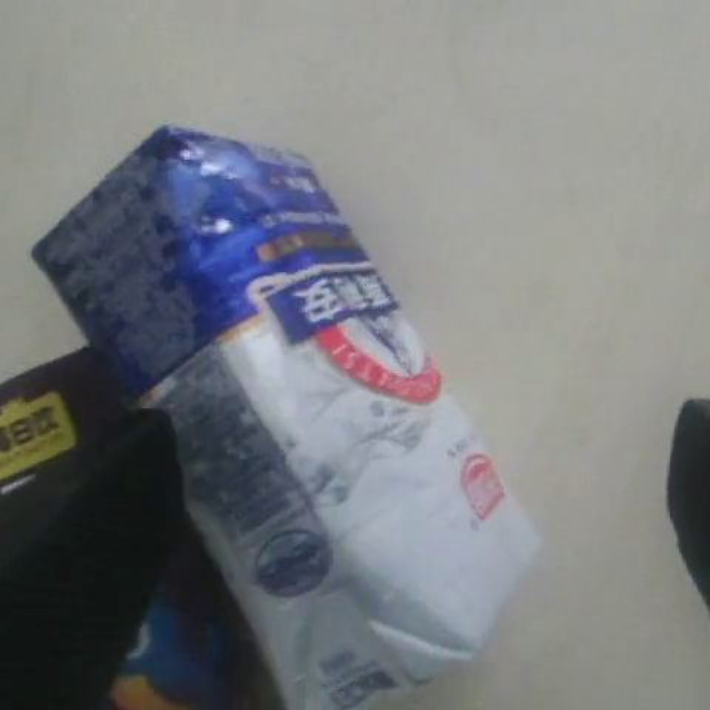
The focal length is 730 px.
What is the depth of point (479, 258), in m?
0.17
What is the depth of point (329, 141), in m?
0.18
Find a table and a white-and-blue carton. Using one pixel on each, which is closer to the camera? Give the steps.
Table: pixel (619, 222), depth ≈ 16.8 cm
White-and-blue carton: pixel (324, 445), depth ≈ 12.0 cm
Compare the depths: 12.0 < 16.8
Closer to the camera: white-and-blue carton
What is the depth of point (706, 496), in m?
0.10
